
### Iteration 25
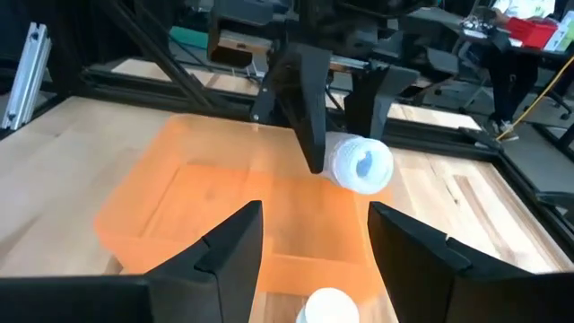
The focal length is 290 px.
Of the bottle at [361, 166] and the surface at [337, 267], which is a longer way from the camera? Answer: The surface at [337, 267]
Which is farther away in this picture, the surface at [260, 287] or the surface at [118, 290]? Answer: The surface at [260, 287]
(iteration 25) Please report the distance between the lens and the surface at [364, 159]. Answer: 17.0 centimetres

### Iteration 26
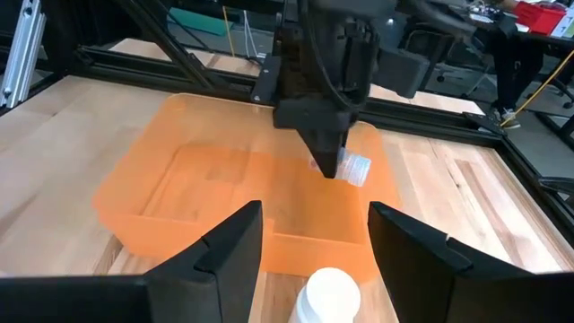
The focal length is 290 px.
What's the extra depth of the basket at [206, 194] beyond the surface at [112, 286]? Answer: 28.8 centimetres
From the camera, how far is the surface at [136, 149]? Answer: 26.9 centimetres
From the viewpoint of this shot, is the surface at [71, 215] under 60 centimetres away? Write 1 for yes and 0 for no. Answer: 1

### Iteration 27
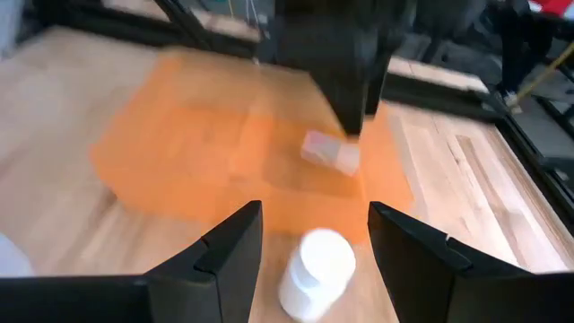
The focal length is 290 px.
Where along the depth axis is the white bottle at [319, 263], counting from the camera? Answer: 18.0 centimetres
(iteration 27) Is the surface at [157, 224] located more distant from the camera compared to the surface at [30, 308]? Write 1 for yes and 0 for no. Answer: 1
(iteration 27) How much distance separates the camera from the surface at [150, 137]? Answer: 31.1 centimetres

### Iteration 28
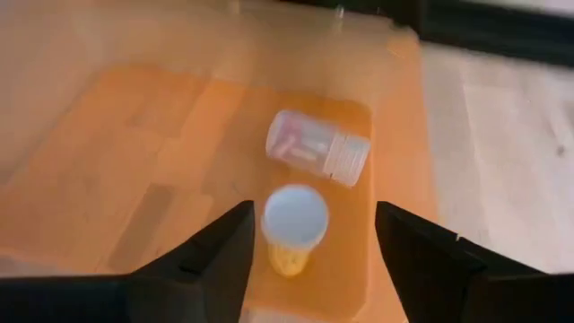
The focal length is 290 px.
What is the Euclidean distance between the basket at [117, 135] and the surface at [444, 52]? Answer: 30.8 centimetres
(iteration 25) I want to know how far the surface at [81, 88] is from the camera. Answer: 46.5 centimetres
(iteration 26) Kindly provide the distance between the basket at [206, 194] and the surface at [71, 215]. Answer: 12.7 centimetres
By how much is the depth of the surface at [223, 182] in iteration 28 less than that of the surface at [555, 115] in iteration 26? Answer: 247.4 centimetres
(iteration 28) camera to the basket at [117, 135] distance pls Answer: 21.1 centimetres
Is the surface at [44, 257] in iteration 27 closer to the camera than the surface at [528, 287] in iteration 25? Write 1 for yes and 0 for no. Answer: 0
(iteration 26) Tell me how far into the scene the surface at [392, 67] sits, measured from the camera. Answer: 25.4 centimetres
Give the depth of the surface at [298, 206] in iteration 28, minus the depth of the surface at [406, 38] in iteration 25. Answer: -9.5 centimetres
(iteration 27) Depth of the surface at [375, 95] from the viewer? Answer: 27.6 centimetres
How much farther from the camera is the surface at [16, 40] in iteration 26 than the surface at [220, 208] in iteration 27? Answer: 15.2 centimetres
